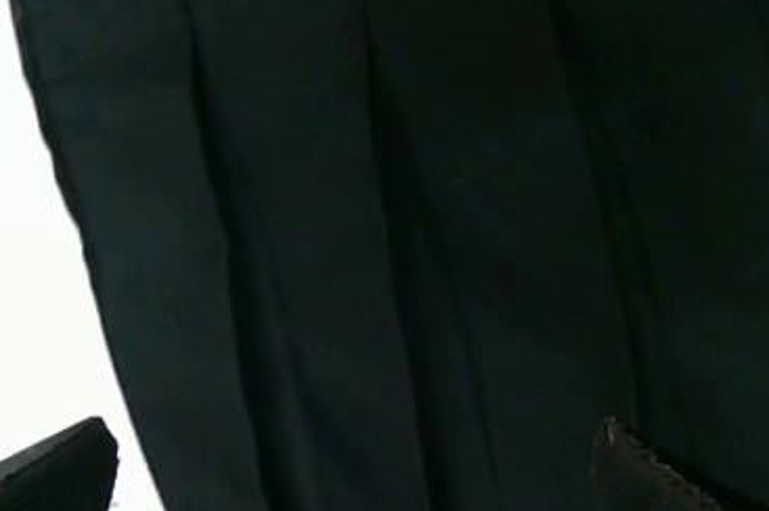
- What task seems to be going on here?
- The gripper seems to be handling or approaching a piece of cloth, though the exact task isn't clear.
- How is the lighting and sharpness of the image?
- The image is dark and a bit soft, with an overexposed white area on the left.
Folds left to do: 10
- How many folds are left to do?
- 10 folds
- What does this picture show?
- A dark, pleated piece of fabric fills most of the view against a bright white background, with the tips of two dark gripper fingers at the bottom corners.
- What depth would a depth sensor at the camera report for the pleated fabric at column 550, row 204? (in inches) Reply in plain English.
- Close to 8.5 in.
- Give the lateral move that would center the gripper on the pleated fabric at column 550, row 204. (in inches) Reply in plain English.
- Around 2.0 in to the right.
